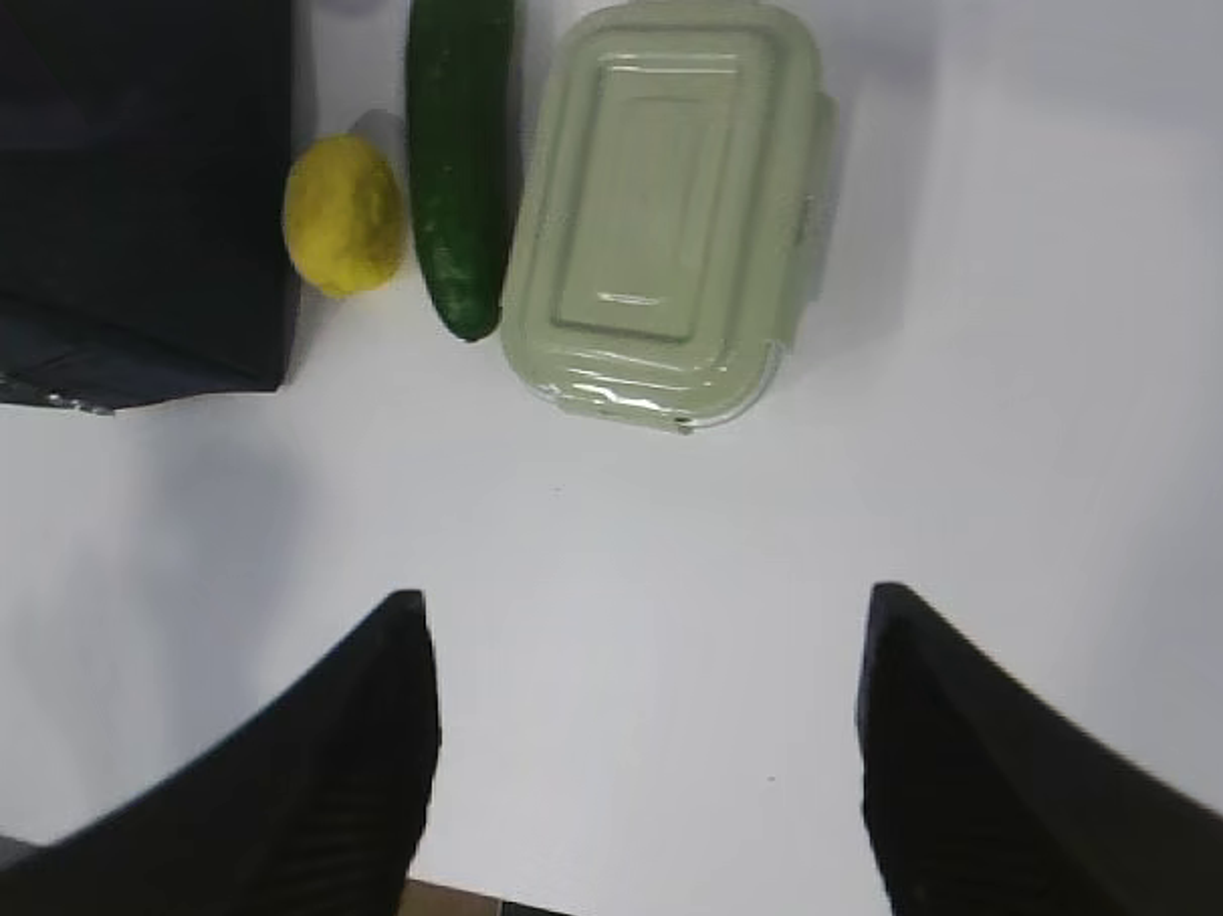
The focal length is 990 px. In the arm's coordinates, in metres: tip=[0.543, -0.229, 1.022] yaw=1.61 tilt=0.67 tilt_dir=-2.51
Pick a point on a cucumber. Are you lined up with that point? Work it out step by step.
Cucumber: at (459, 150)
Going straight down, the gripper lands at: (919, 591)
Offset right in the image ≈ -0.165 m
Offset up in the image ≈ 0.176 m
Image right, in the arm's axes = (cos(yaw), sin(yaw)) = (cos(1.61), sin(1.61)) = (-0.039, 0.999)
Image up, in the arm's axes = (-sin(yaw), cos(yaw)) = (-0.999, -0.039)
Move = offset right × image right + offset up × image up = -0.165 × (-0.039, 0.999) + 0.176 × (-0.999, -0.039) = (-0.169, -0.172) m
Goal = tip + move = (0.543, -0.229) + (-0.169, -0.172) = (0.374, -0.401) m
Distance to move = √((-0.169)² + (-0.172)²) = 0.241 m
Lined up (within 0.02 m)? 0.241 ≥ 0.02, so no
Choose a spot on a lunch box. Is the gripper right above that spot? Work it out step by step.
Lunch box: at (666, 200)
Going straight down, the gripper lands at: (919, 591)
Offset right in the image ≈ -0.068 m
Offset up in the image ≈ 0.132 m
Image right, in the arm's axes = (cos(yaw), sin(yaw)) = (cos(1.61), sin(1.61)) = (-0.039, 0.999)
Image up, in the arm's axes = (-sin(yaw), cos(yaw)) = (-0.999, -0.039)
Move = offset right × image right + offset up × image up = -0.068 × (-0.039, 0.999) + 0.132 × (-0.999, -0.039) = (-0.129, -0.073) m
Goal = tip + move = (0.543, -0.229) + (-0.129, -0.073) = (0.414, -0.302) m
Distance to move = √((-0.129)² + (-0.073)²) = 0.148 m
Lined up (within 0.02 m)? 0.148 ≥ 0.02, so no
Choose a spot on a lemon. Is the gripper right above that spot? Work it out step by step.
Lemon: at (348, 212)
Going straight down, the gripper lands at: (919, 591)
Offset right in the image ≈ -0.218 m
Offset up in the image ≈ 0.158 m
Image right, in the arm's axes = (cos(yaw), sin(yaw)) = (cos(1.61), sin(1.61)) = (-0.039, 0.999)
Image up, in the arm's axes = (-sin(yaw), cos(yaw)) = (-0.999, -0.039)
Move = offset right × image right + offset up × image up = -0.218 × (-0.039, 0.999) + 0.158 × (-0.999, -0.039) = (-0.149, -0.224) m
Goal = tip + move = (0.543, -0.229) + (-0.149, -0.224) = (0.394, -0.453) m
Distance to move = √((-0.149)² + (-0.224)²) = 0.269 m
Lined up (within 0.02 m)? 0.269 ≥ 0.02, so no
